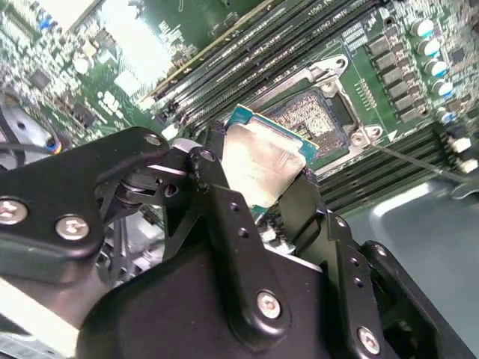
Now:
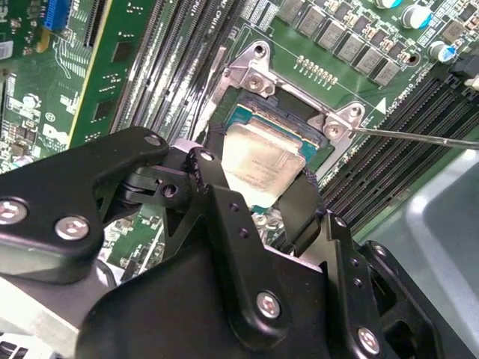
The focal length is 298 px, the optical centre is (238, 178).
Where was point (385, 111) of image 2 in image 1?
[392, 139]
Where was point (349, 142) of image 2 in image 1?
[360, 151]
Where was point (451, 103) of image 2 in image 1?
[431, 150]
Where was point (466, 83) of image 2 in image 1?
[448, 141]
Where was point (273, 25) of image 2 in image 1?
[358, 50]
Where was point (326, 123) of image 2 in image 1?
[355, 132]
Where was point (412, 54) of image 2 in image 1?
[426, 109]
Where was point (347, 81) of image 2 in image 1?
[381, 109]
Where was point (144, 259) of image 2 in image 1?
hidden
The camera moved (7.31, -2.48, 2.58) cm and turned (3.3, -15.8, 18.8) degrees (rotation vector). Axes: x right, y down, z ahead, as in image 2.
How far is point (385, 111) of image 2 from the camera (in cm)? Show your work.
Same point in image 1: (392, 139)
Lens distortion: small
Corrected for the turn = (392, 139) rotated by (-3.3, 15.8, -18.8) degrees = (488, 78)
Disparity in x = 488 - 385 = 103 px
Pixels from centre = 488 - 238 = 250 px
Depth = (focal length * move right - pixels from centre * move ahead) / disparity = (298 * 7.31 - 250 * 2.58) / 103 = (2178.38 - 645) / 103 = 1533.38 / 103 = 14.9 cm
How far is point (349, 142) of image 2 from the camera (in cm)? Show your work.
Same point in image 1: (360, 151)
Lens distortion: small
Corrected for the turn = (360, 151) rotated by (-3.3, 15.8, -18.8) degrees = (452, 106)
Disparity in x = 452 - 349 = 103 px
Pixels from centre = 452 - 238 = 214 px
Depth = (focal length * move right - pixels from centre * move ahead) / disparity = (298 * 7.31 - 214 * 2.58) / 103 = (2178.38 - 552.12) / 103 = 1626.26 / 103 = 15.8 cm
